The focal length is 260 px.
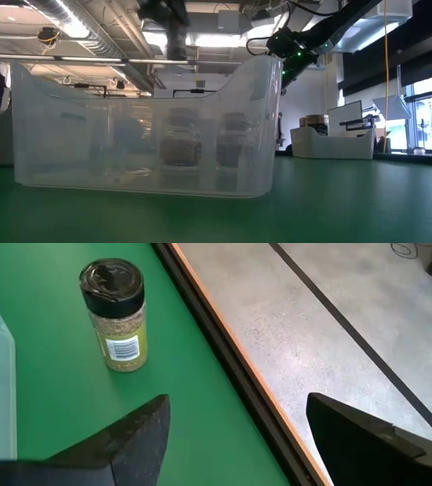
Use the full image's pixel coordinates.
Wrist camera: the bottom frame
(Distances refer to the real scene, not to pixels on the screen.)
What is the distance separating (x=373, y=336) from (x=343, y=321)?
212 mm

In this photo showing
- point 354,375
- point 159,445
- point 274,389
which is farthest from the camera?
point 354,375

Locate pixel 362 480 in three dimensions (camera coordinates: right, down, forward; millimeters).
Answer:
(41, 32, 73)

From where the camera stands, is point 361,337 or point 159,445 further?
point 361,337

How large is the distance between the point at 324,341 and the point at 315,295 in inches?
14.86

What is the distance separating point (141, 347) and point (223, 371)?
0.307 feet

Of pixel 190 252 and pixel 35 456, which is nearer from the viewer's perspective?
pixel 35 456

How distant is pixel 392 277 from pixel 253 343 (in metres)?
1.439

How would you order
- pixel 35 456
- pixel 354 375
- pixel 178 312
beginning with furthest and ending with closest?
pixel 354 375
pixel 178 312
pixel 35 456

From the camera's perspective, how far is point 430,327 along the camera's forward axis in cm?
181.6

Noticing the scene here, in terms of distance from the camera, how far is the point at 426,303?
195.0 cm

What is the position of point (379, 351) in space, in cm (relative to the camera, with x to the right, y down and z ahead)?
(99.5, -8.1, 159.7)

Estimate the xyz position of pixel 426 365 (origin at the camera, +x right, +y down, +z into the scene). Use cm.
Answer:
(129.8, 0.2, 162.2)

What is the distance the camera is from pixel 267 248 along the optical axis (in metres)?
1.906

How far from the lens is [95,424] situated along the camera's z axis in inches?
9.31

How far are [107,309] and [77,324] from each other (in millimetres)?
125

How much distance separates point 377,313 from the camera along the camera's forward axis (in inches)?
69.76

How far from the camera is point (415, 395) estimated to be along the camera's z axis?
1.482 meters

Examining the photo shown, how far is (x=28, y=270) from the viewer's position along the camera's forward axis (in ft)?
1.015

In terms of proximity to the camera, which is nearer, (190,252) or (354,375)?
(354,375)

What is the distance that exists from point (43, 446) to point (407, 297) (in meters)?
2.399

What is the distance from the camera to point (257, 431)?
26.3 cm

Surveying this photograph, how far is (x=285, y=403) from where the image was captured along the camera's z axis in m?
1.282
